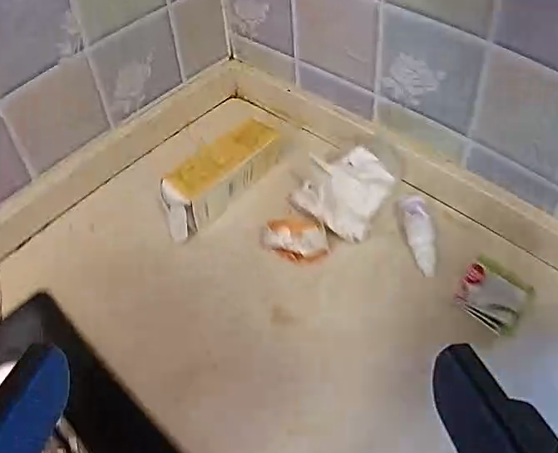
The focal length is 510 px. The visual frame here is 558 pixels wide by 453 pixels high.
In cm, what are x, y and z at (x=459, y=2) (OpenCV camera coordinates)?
(15.3, -18.6, 38.3)

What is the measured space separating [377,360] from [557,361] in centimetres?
17.9

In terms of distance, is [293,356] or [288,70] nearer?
[293,356]

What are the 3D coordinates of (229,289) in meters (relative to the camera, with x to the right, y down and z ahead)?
(-0.047, 0.061, 0.494)

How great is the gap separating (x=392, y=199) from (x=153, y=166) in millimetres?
280

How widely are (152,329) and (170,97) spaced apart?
0.281 metres

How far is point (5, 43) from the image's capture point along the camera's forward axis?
401 mm

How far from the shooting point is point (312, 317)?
472 mm

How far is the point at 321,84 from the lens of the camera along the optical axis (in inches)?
22.42

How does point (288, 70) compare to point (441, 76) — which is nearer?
point (441, 76)

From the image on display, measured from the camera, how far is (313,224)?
20.48 inches

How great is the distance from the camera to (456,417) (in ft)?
0.340

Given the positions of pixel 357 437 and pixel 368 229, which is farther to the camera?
pixel 368 229

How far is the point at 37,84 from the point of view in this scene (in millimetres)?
453

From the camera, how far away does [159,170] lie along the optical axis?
1.950 ft

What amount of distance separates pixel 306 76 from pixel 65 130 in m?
0.279

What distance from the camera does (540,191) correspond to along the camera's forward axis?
1.470 ft

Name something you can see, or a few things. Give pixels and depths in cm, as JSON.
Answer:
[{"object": "cream countertop", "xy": [316, 368], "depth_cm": 44.2}]
